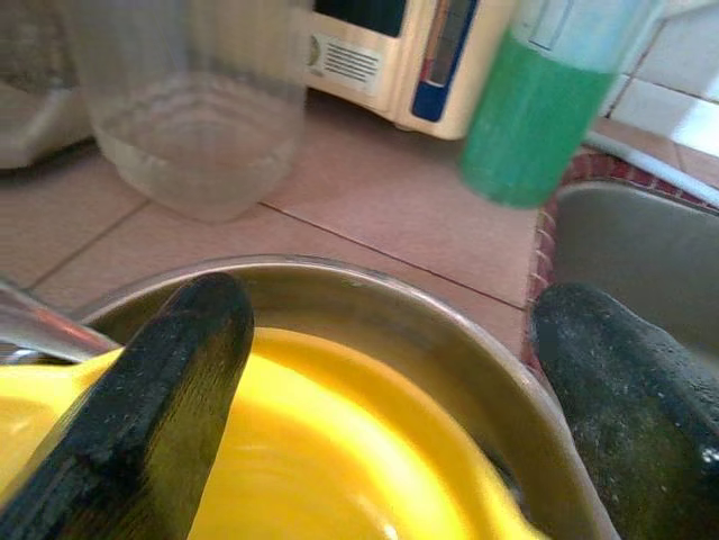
From the camera's viewpoint, is pixel column 552, row 313 closer in than the yellow bowl near column 337, row 449? (Y/N)
Y
camera to pixel column 611, row 385 distance pls
(in centimetres) Leave out the unit.
7.0
which one is more distant pixel column 5, row 57 or pixel column 299, row 485
pixel column 5, row 57
Has pixel column 485, row 269 got more than 10 cm of space between it and the camera? (Y/N)
Y
